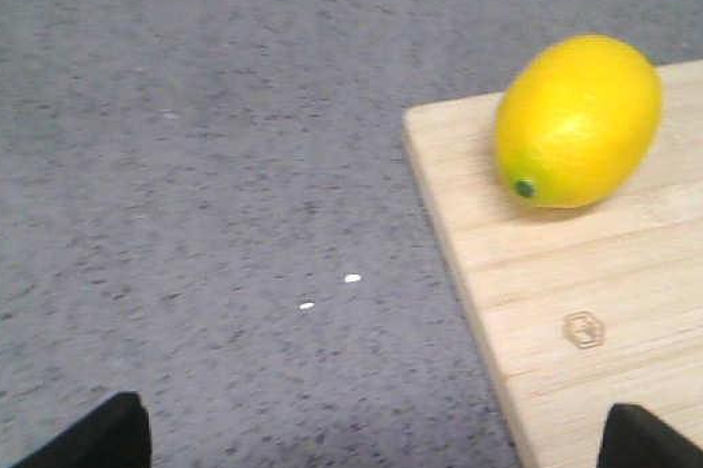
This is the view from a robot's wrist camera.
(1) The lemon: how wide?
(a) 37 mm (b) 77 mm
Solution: b
